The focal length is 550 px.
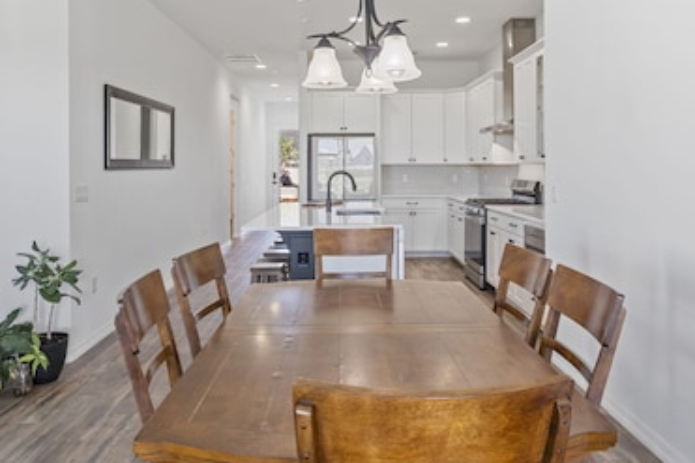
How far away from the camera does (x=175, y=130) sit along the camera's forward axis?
5731mm

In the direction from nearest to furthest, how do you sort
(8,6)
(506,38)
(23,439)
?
(23,439), (8,6), (506,38)

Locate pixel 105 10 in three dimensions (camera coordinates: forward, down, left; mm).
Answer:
(3969, -1651, 1795)

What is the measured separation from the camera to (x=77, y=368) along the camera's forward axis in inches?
142

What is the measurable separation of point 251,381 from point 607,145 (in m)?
2.23

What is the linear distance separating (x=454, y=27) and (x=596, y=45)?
122 inches

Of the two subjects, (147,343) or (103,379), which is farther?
(147,343)

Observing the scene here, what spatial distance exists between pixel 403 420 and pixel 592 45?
2.68 metres

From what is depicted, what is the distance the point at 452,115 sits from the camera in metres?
7.35

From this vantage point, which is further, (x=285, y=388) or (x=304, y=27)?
(x=304, y=27)

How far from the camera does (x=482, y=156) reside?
7.12 meters

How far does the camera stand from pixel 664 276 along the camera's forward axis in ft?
7.60

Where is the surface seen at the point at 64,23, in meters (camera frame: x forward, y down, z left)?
(3.40, -1.33, 1.79)

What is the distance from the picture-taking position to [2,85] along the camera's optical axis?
3.29 m

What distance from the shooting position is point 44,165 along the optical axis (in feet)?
11.3

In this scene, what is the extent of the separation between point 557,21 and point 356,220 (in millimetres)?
1924

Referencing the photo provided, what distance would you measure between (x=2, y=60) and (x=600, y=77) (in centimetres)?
345

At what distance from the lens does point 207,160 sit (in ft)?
23.3

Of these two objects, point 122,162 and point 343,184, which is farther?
point 343,184

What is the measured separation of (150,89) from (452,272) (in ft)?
12.6

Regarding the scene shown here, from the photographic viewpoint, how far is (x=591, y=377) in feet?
4.67

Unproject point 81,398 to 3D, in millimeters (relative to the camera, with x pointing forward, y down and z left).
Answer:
(3177, 895, 1456)

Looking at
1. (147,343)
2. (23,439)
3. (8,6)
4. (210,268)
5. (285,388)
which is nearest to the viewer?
(285,388)
